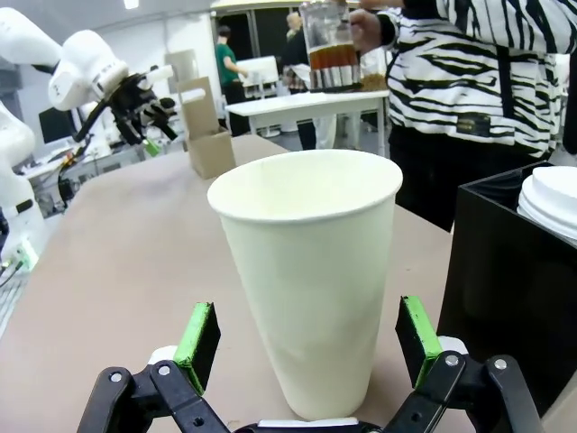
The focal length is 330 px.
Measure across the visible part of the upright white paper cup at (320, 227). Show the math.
Actual span ≈ 13.2 cm
Opposite edges: (291, 152), (373, 364)
Span in pixels = sqrt((373 - 291)^2 + (364 - 152)^2) = 227 px
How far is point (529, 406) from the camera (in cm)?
6.3
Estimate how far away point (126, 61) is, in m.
5.12
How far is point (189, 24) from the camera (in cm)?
533.0
